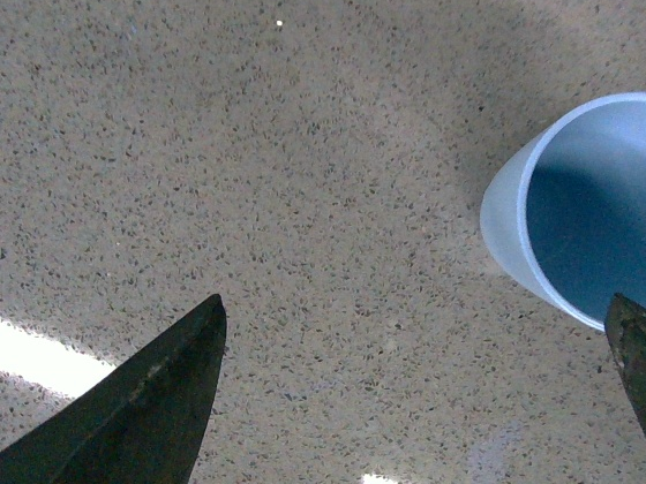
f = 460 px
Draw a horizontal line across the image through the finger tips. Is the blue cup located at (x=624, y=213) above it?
yes

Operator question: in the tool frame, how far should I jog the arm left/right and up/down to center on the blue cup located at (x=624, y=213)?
right: 10.6 cm, down: 3.3 cm

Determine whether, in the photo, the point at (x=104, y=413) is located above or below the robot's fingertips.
below

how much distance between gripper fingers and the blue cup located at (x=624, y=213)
roughly 14.9 cm

